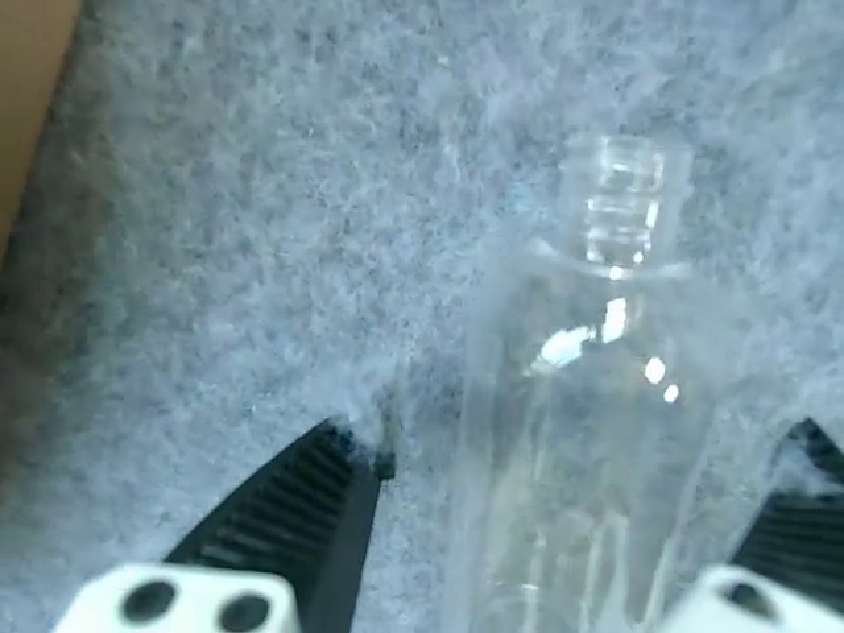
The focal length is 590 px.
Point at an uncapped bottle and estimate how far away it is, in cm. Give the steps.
Position in the image: (608, 330)
Edges: (466, 376), (715, 404)
Span in pixels = sqrt((715 - 466)**2 + (404 - 376)**2) = 251 px
Actual span ~ 5.3 cm
Distance from the camera = focal length * actual span / span in pixels = 590 * 5.3 / 251 = 12.5 cm
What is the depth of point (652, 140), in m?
0.105
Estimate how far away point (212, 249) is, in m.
0.118
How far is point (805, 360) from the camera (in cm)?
12.0
